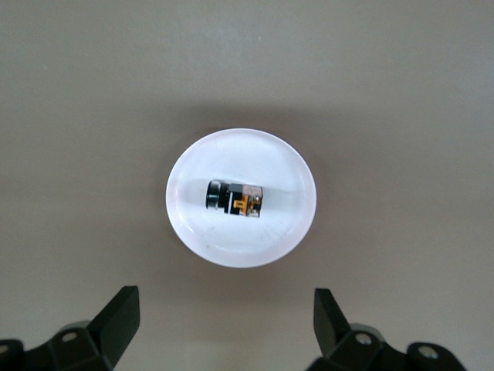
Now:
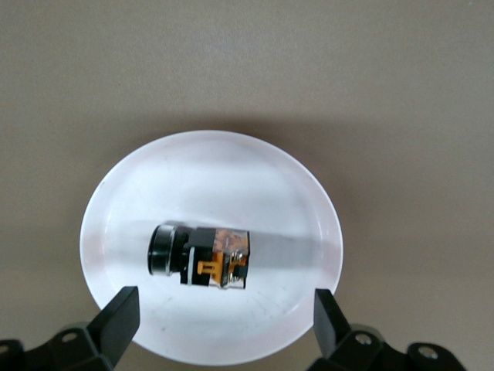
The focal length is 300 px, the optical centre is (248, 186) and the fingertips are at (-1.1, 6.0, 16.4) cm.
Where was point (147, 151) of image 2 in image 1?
[206, 139]
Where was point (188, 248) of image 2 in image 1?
[229, 192]
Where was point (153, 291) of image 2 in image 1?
[203, 222]
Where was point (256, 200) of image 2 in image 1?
[266, 169]
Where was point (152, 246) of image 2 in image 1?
[208, 192]
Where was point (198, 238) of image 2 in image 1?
[234, 188]
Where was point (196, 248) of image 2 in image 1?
[233, 193]
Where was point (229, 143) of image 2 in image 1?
[253, 135]
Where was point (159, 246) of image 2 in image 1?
[212, 192]
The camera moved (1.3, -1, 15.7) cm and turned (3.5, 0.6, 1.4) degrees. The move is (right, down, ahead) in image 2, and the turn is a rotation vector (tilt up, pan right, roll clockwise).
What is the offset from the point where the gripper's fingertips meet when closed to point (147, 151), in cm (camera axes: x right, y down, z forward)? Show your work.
Match in image 1: (206, 139)
Lens distortion: small
Corrected for the turn = (206, 139) rotated by (-3.5, -0.6, -1.4) degrees = (202, 159)
Parallax in x = 202 - 147 = 55 px
Pixels from centre = 202 - 248 = -46 px
Depth = (focal length · move right - pixels from centre · move ahead) / parallax = (300 · 1.3 - (-46) · 15.7) / 55 = (390 - (-722.2)) / 55 = 1112.2 / 55 = 20.2 cm
Right of the camera = (x - centre x) · depth / focal length = (147 - 248) · 20.2 / 300 = -6.8 cm
Down from the camera = (y - centre y) · depth / focal length = (151 - 186) · 20.2 / 300 = -2.4 cm
From the fingertips = (right, down, depth) - fingertips = (-6.8, -2.4, 20.2) - (-1.1, 6.0, 16.4) = (-5.7, -8.4, 3.8) cm
Between the fingers? no
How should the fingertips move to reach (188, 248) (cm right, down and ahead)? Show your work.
Match in image 1: (229, 192)
Lens distortion: small
Corrected for the turn = (229, 192) rotated by (-3.5, -0.6, -1.4) degrees = (226, 211)
Parallax in x = 226 - 188 = 38 px
Pixels from centre = 226 - 248 = -22 px
Depth = (focal length · move right - pixels from centre · move ahead) / parallax = (300 · 1.3 - (-22) · 15.7) / 38 = (390 - (-345.4)) / 38 = 735.4 / 38 = 19.4 cm
Right of the camera = (x - centre x) · depth / focal length = (188 - 248) · 19.4 / 300 = -3.9 cm
Down from the camera = (y - centre y) · depth / focal length = (248 - 186) · 19.4 / 300 = 4.0 cm
From the fingertips = (right, down, depth) - fingertips = (-3.9, 4.0, 19.4) - (-1.1, 6.0, 16.4) = (-2.8, -2.0, 3.0) cm
Between the fingers? no
